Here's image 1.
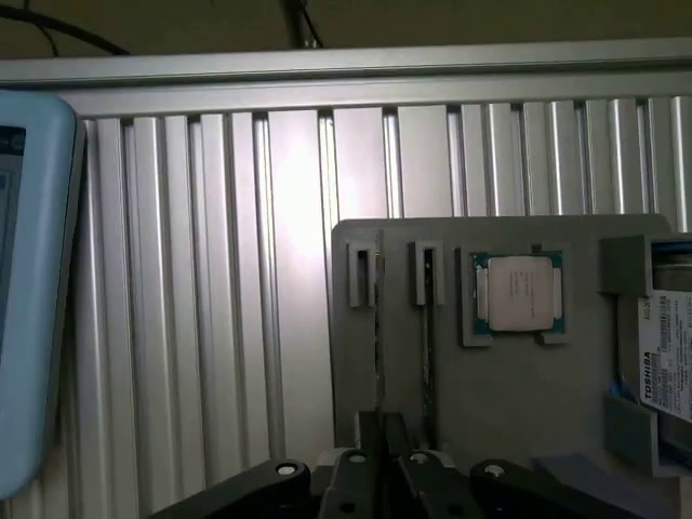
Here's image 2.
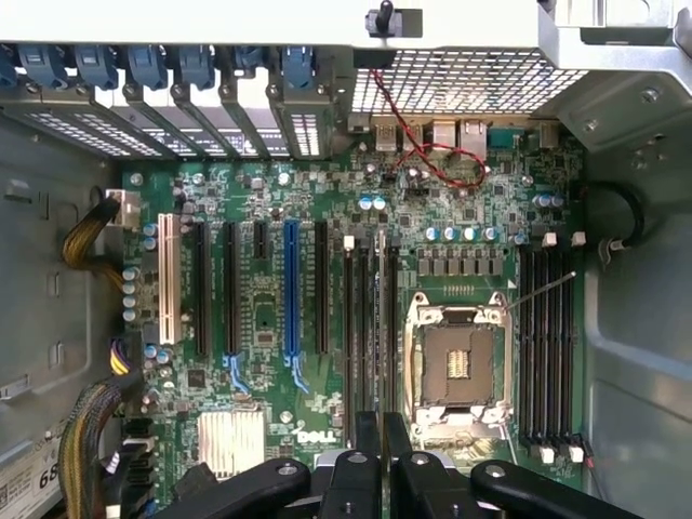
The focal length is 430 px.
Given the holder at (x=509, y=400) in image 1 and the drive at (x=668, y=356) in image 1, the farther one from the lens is the holder.
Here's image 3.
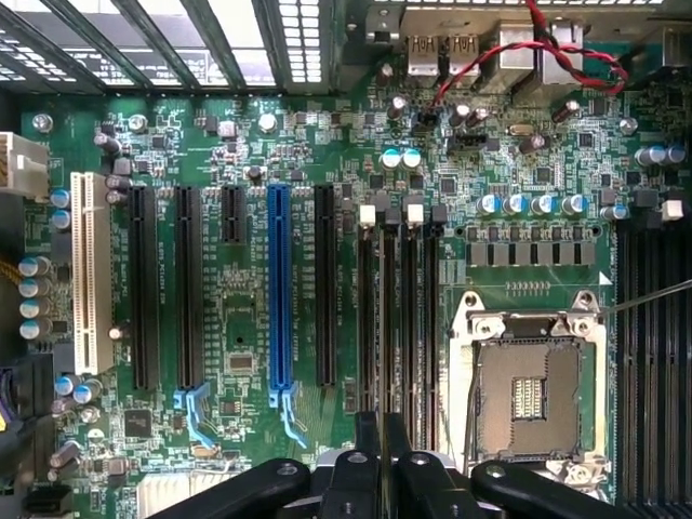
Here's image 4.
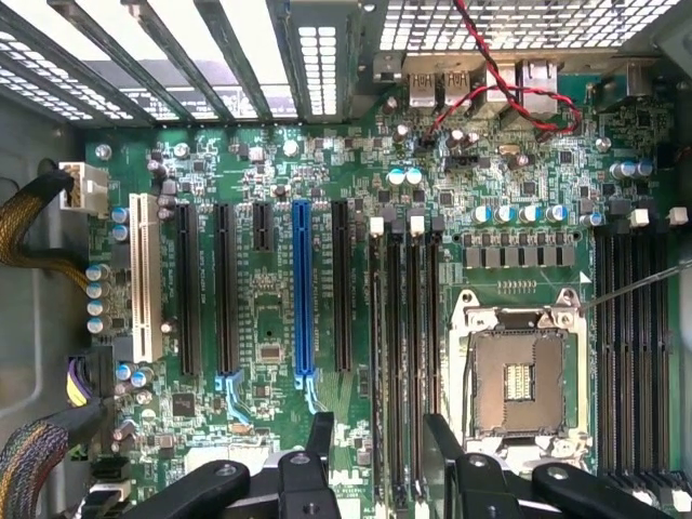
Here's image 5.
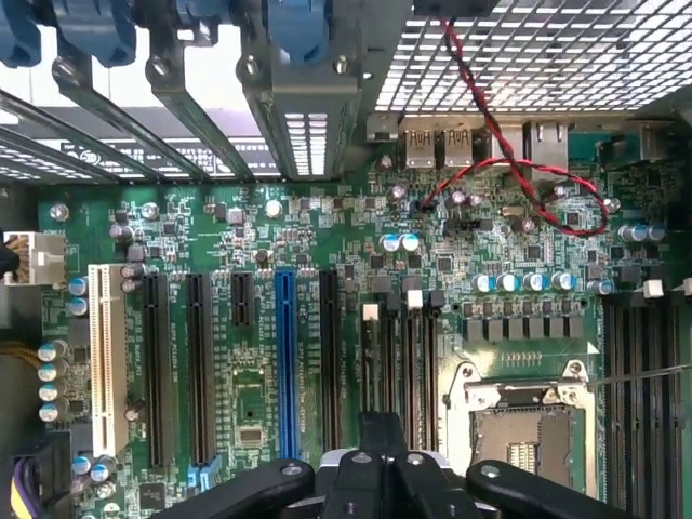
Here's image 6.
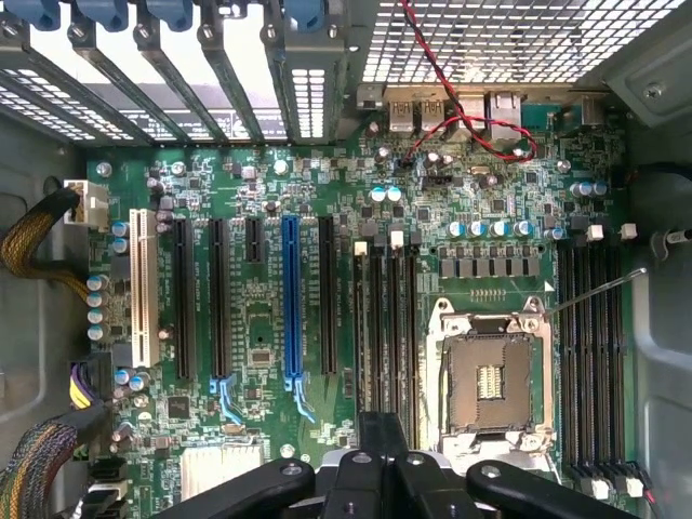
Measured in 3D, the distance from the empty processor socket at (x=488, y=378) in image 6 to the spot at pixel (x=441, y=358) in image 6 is 3.1 centimeters.
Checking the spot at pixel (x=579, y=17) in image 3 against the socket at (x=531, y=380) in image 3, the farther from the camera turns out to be the socket at (x=531, y=380) in image 3.
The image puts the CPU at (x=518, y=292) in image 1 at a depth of 24.0 centimeters.
